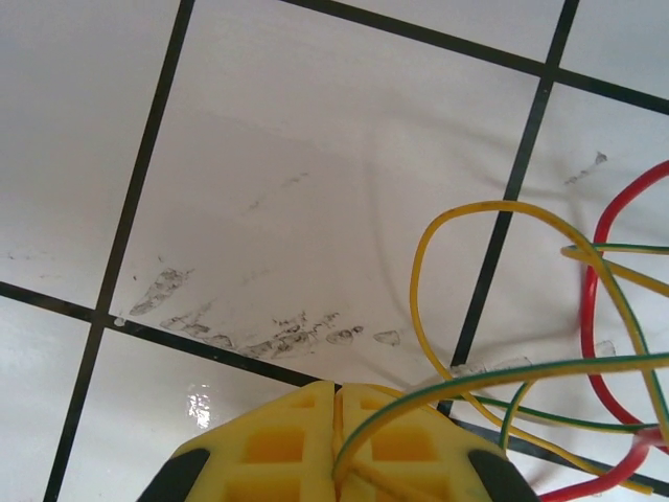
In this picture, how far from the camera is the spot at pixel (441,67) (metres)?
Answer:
Approximately 0.111 metres.
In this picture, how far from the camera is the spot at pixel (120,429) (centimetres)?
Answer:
Approximately 11.7 centimetres.
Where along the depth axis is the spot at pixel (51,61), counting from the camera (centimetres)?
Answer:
Approximately 11.3 centimetres.
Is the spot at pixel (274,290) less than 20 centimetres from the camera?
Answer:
Yes.
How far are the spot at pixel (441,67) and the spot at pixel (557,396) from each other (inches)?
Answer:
Approximately 3.8 inches.
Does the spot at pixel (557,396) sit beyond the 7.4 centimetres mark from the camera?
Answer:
Yes.
